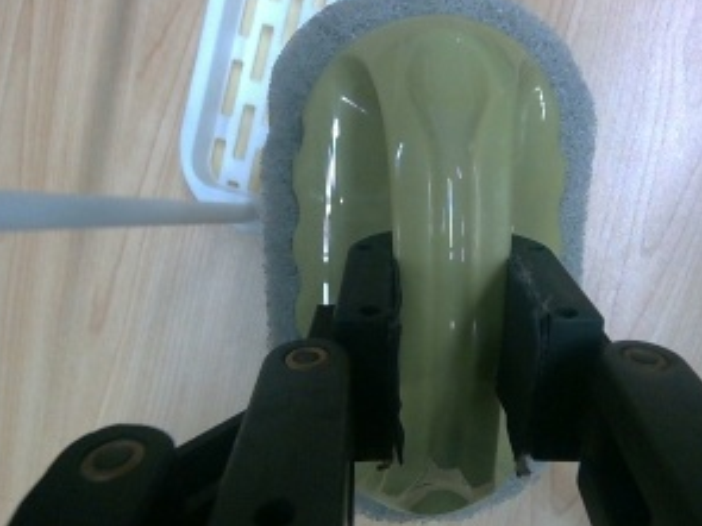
Q1. Along the camera's optical axis, how much farther is point (617, 127) than the scrubber at (434, 155) in centimeters? Roughly is fine. Just the number.
A1. 10

Q2. In this photo, does the white tray at (239, 84) lie less than 40 cm from the point the shot was taken from? Return a boolean.
A2. True

Q3. Estimate depth: point (403, 129). In centimeters, please. Roughly is fine. Just the number.
A3. 9

Q4. How far into the scene is point (96, 46), counting from the camera in centimeters? Roughly is fine. Just the number.
A4. 23

Q5. Does the camera see point (93, 5) from a shorter distance than point (669, 213)? Return a boolean.
A5. False

Q6. Compute the depth of point (479, 234) in camera coordinates. In centimeters, please. Roughly is fine. Just the number.
A6. 9

Q7. Check: point (10, 39) nearer than 13 cm to camera? Return a boolean.
A7. False

